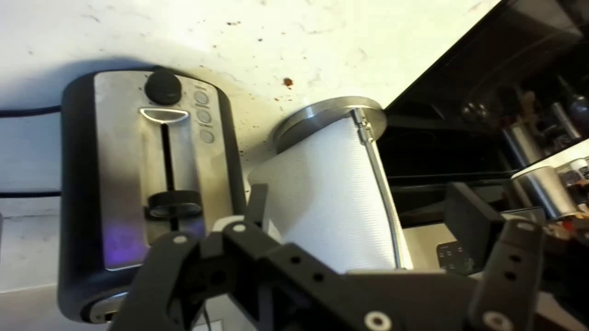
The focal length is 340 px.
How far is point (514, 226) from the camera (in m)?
0.118
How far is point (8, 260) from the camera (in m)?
0.486
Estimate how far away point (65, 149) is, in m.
0.268
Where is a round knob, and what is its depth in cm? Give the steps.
Pixel: (162, 85)
Endpoints: (158, 103), (169, 72)
Size in the image = √((169 - 158)² + (103 - 72)²) = 33 px
True size ≈ 2.8 cm
Distance = focal length × true size / size in the image = 340 × 2.8 / 33 = 28.8 cm
